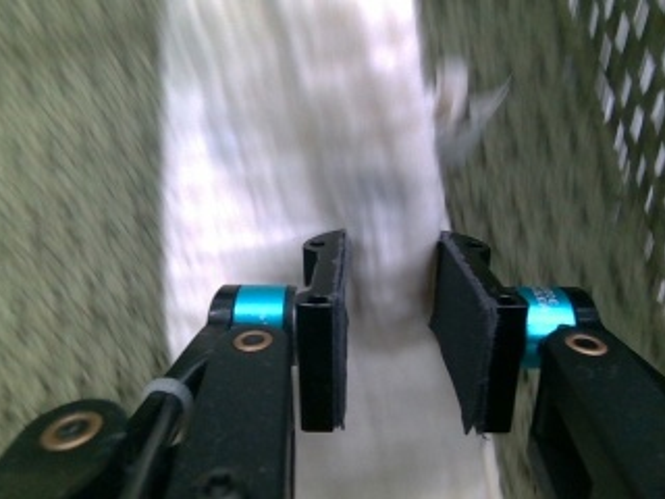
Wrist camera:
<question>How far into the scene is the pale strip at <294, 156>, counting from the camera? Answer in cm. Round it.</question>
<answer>14 cm</answer>
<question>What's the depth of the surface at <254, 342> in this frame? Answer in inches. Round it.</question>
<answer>3 in</answer>
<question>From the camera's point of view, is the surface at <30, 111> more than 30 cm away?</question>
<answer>no</answer>
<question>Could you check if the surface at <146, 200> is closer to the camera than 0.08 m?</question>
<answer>no</answer>
